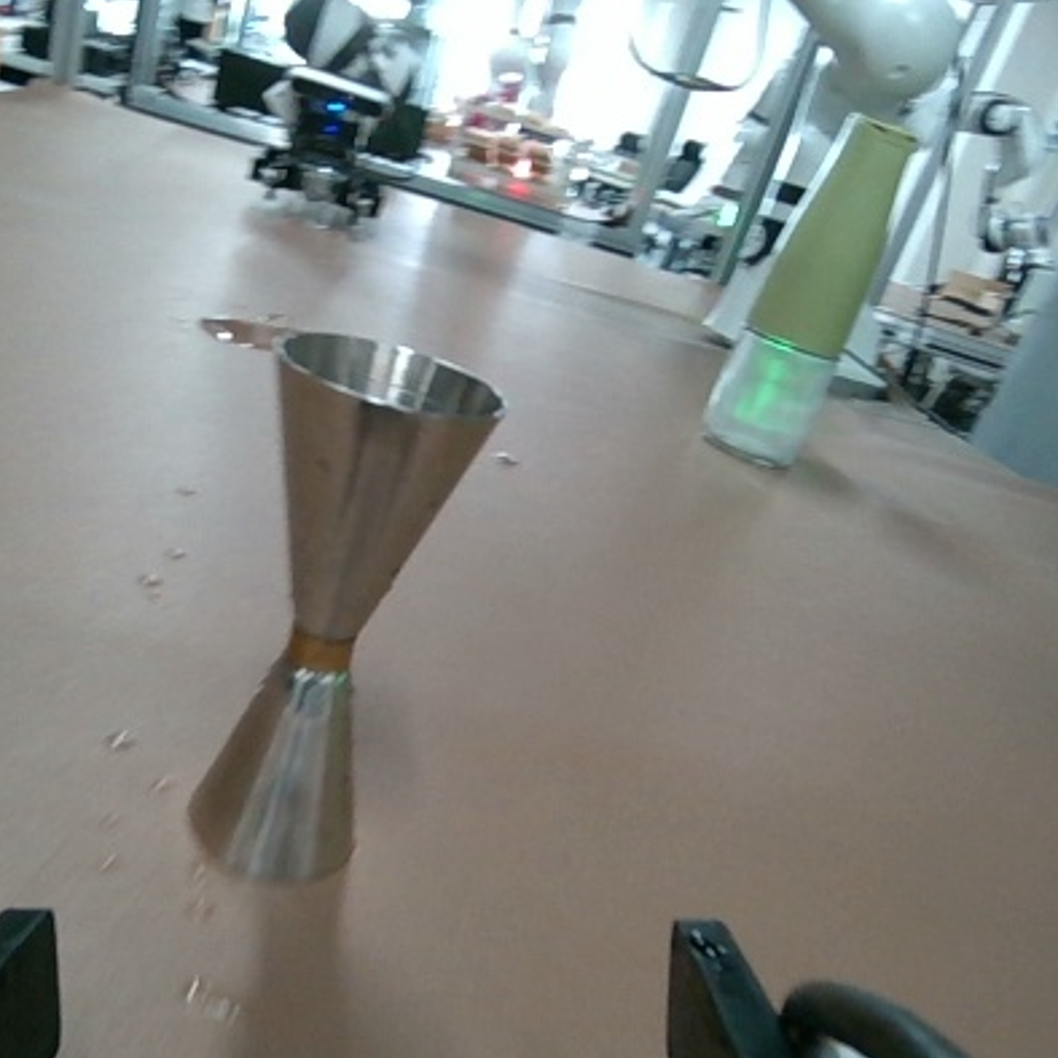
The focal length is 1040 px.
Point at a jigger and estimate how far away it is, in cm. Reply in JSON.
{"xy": [388, 422], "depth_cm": 19.5}
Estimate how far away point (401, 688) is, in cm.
33.3
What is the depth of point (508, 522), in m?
0.49
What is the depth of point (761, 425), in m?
0.74
